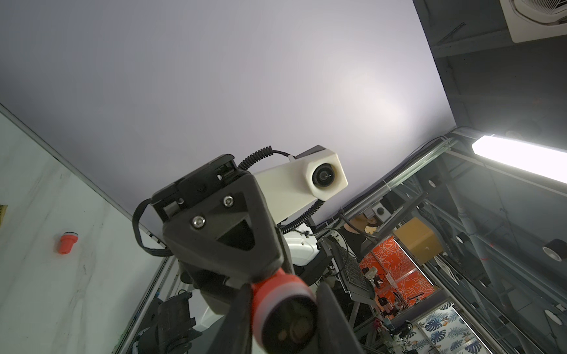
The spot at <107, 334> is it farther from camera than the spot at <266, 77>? Nope.
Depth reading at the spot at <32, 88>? 55.2 centimeters.
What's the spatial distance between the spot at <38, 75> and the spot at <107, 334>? 59.3 centimeters.
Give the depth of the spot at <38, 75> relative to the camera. 54.4 centimeters.
